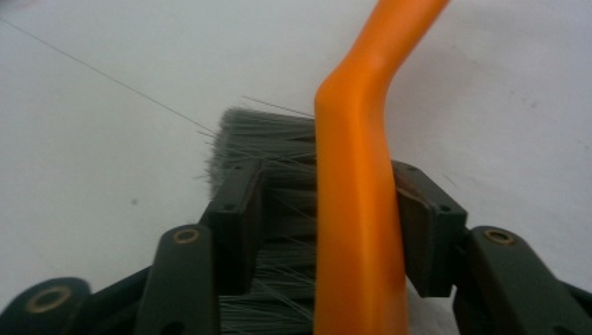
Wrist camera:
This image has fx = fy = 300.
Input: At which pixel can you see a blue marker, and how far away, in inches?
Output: I can't spot any blue marker.
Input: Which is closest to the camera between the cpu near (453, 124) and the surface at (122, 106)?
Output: I can't find the cpu in this picture.
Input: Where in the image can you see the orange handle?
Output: (359, 231)
